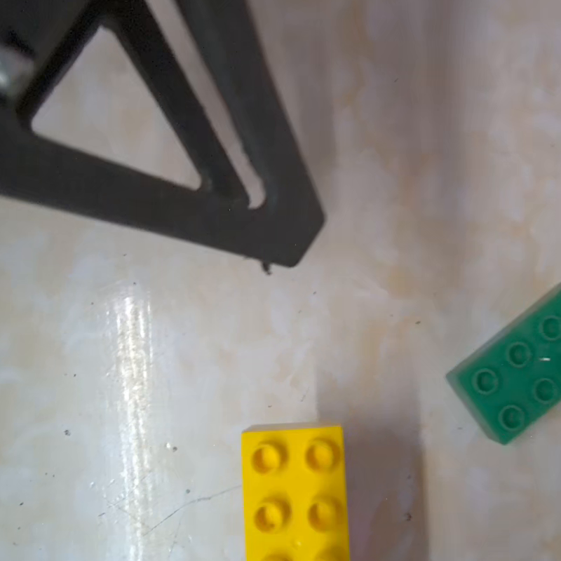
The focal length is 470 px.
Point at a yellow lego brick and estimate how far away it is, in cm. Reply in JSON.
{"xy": [294, 497], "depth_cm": 14.3}
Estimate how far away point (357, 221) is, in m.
0.209
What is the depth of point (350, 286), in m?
0.207
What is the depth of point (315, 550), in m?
0.142
